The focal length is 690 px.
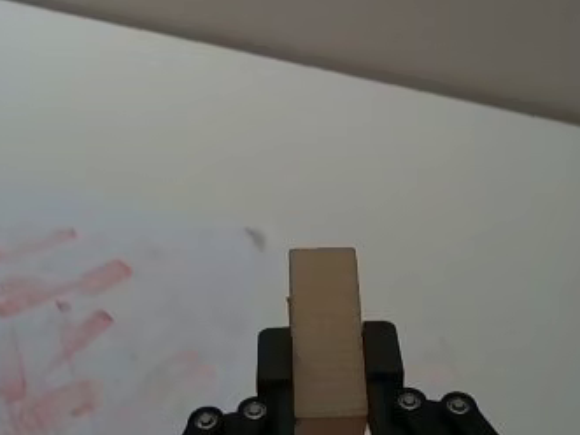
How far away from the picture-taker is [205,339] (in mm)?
297

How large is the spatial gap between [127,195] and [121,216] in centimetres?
1.4

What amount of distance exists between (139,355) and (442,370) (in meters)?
0.126

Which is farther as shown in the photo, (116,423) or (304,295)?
(116,423)

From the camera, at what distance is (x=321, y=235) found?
0.335m

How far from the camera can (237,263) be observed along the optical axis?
32.3 cm

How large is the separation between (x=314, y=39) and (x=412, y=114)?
0.257ft

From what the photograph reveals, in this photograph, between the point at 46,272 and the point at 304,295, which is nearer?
the point at 304,295

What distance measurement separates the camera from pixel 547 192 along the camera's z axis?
1.159 ft

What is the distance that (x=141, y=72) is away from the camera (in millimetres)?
417

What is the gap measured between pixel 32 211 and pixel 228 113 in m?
0.119

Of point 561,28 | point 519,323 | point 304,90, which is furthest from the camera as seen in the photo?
point 304,90

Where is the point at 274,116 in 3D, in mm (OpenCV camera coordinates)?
(-9, -58, 391)

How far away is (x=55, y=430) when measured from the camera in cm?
26.9

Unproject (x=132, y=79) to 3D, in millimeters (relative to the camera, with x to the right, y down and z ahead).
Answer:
(-94, -83, 411)

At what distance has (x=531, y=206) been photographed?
1.139ft

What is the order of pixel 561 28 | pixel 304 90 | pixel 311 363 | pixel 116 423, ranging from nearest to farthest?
1. pixel 311 363
2. pixel 116 423
3. pixel 561 28
4. pixel 304 90

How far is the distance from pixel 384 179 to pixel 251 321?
0.108 metres

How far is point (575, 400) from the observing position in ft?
0.920

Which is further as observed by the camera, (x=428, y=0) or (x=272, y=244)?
(x=428, y=0)

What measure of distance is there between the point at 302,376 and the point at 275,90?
270mm

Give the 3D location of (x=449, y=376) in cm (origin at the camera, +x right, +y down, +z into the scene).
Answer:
(6.6, 6.5, 28.7)

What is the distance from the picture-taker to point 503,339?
0.979 feet
